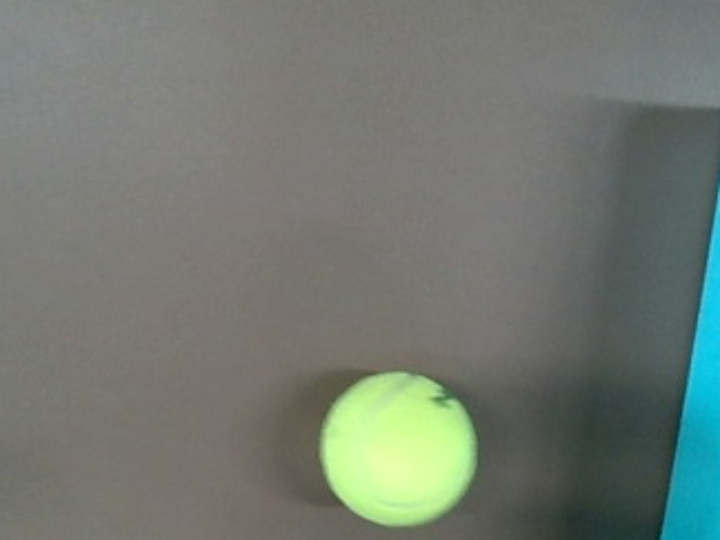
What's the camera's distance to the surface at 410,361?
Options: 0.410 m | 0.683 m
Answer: 0.410 m
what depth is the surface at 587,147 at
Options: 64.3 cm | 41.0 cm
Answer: 41.0 cm
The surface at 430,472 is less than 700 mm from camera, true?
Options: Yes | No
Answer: Yes
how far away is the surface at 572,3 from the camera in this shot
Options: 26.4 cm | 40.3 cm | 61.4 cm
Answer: 40.3 cm
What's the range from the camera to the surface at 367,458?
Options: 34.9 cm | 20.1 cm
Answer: 34.9 cm
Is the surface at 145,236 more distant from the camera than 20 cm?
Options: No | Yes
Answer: Yes
